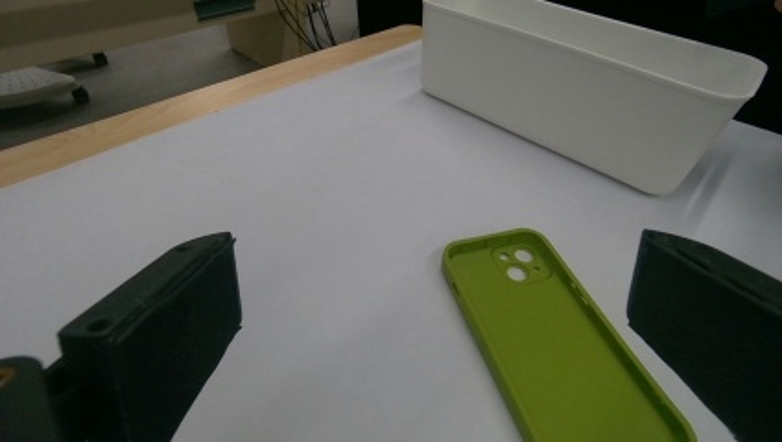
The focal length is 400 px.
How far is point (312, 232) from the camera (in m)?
0.283
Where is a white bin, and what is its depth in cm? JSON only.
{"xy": [622, 94], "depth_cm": 29.8}
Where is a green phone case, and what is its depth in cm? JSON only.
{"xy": [581, 393], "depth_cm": 20.8}
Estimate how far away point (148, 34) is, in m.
1.235
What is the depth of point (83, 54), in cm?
114.7
